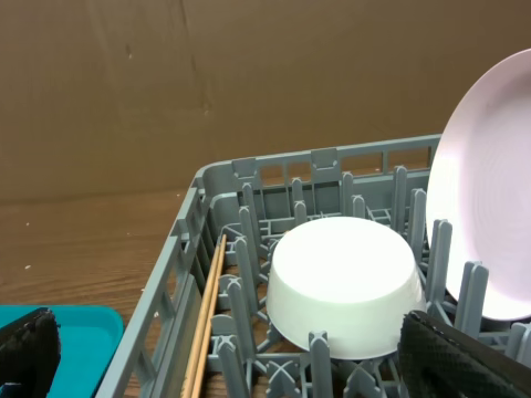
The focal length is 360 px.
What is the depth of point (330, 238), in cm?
27.3
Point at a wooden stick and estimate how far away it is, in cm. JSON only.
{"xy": [193, 360], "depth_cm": 27.7}
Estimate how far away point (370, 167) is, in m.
0.429
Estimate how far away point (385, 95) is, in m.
0.546
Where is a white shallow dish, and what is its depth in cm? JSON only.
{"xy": [508, 171], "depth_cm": 26.1}
